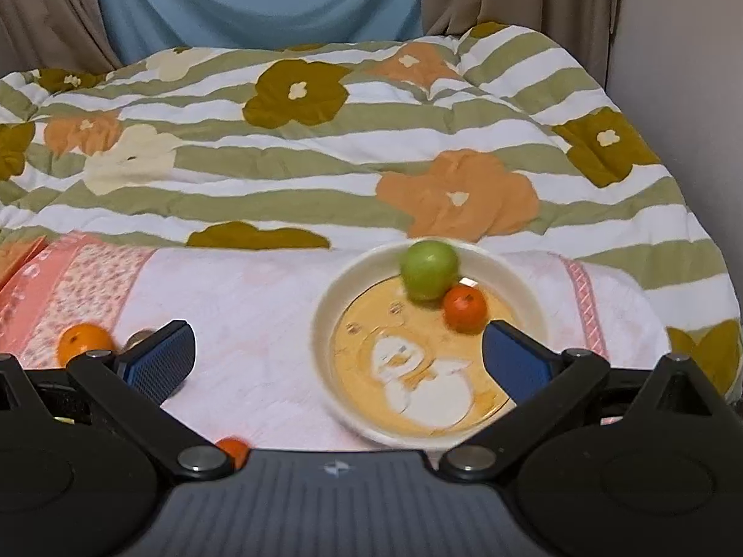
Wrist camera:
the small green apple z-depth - 38 centimeters
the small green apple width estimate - 5 centimeters
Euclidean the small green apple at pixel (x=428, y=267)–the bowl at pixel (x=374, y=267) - 6 centimeters
